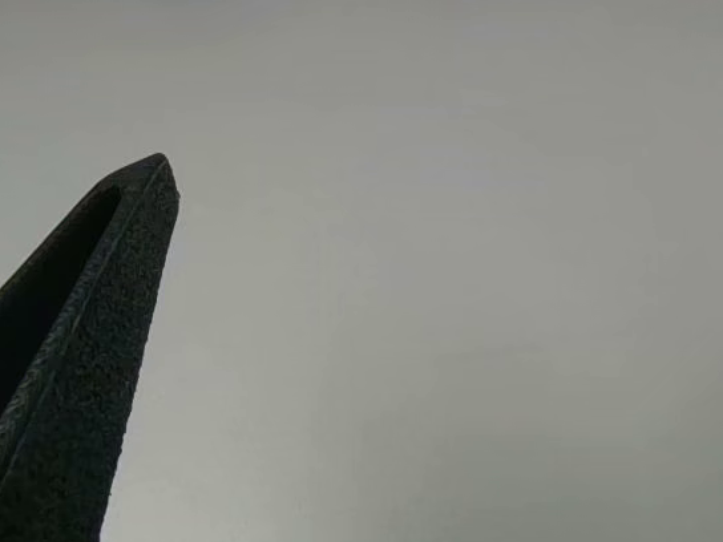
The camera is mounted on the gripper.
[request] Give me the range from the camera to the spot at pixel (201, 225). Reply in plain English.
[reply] As far as I can tell, the spot at pixel (201, 225) is 12.6 inches from the camera.
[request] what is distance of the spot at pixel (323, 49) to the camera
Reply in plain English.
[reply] Relative to the camera, the spot at pixel (323, 49) sits at a depth of 15.7 inches.
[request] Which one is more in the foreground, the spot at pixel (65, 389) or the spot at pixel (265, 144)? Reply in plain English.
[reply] When the spot at pixel (65, 389) and the spot at pixel (265, 144) are compared by distance to the camera, the closer is the spot at pixel (65, 389).
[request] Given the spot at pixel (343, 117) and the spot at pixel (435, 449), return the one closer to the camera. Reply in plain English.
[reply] Of the spot at pixel (343, 117) and the spot at pixel (435, 449), the camera is closer to the spot at pixel (435, 449).
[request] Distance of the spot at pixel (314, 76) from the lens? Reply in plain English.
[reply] Measured from the camera, the spot at pixel (314, 76) is 15.1 inches away.
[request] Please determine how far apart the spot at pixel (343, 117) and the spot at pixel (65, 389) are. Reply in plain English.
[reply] The 3D distance between the spot at pixel (343, 117) and the spot at pixel (65, 389) comes to 11.2 inches.
